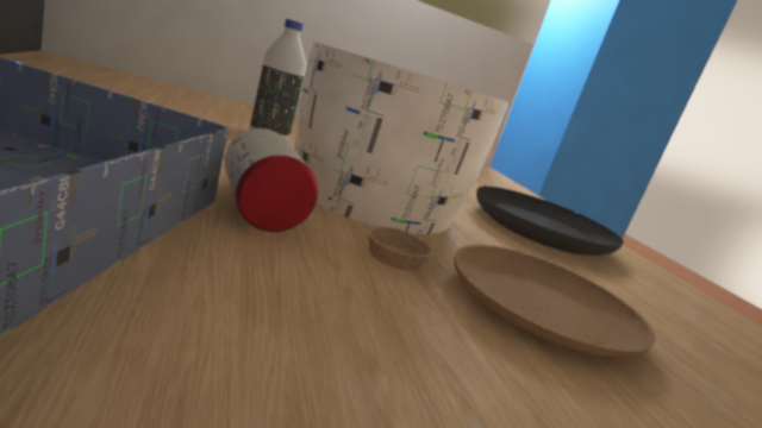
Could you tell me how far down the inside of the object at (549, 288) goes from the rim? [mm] About 19 mm.
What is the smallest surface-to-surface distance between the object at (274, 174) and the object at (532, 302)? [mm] About 142 mm.
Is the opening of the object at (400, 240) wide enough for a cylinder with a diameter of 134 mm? No.
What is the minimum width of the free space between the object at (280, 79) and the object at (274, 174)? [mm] About 285 mm.
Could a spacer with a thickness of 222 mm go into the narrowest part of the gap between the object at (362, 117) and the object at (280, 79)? No.
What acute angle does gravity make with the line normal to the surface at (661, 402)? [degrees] About 0 degrees.
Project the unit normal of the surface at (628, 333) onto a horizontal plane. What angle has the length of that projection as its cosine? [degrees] About 63 degrees.
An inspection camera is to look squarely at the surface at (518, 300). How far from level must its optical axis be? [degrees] About 90 degrees.
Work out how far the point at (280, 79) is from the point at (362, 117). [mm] About 328 mm.
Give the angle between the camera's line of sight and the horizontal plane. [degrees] About 17 degrees.
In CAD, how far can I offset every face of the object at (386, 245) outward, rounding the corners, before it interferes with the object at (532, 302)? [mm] About 21 mm.
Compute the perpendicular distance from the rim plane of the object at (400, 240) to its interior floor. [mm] About 15 mm.
